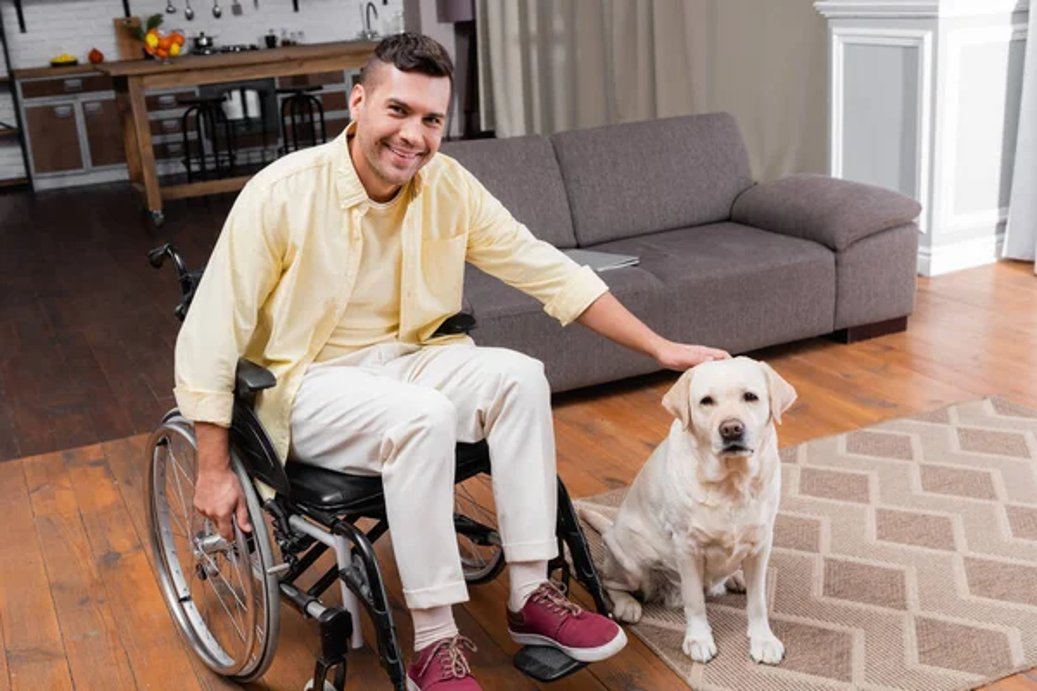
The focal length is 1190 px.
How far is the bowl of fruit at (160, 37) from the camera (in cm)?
686.5
